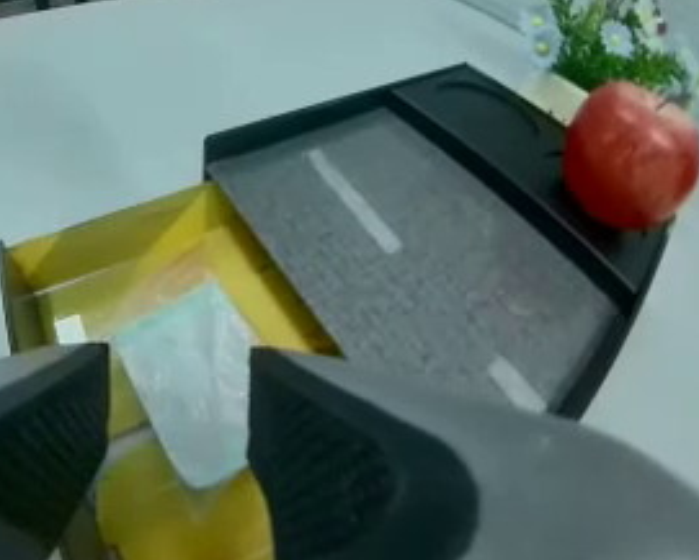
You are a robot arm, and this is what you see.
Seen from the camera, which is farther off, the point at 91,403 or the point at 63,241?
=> the point at 63,241
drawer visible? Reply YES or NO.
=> YES
